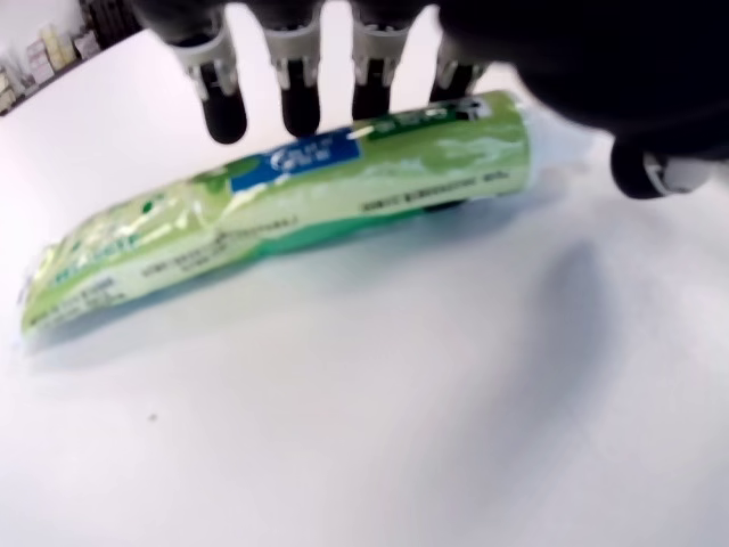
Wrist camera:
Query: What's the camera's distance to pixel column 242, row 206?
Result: 13.7 cm.
